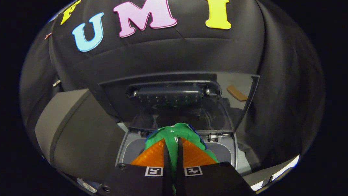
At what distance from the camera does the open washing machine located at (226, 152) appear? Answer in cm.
Close to 26.7cm.

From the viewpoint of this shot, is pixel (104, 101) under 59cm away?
nope

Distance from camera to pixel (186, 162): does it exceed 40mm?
yep

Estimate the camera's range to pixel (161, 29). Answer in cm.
Roughly 46.3cm.

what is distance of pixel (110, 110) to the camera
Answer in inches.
It's 37.8in away.

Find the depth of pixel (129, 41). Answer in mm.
I'd say 500mm.

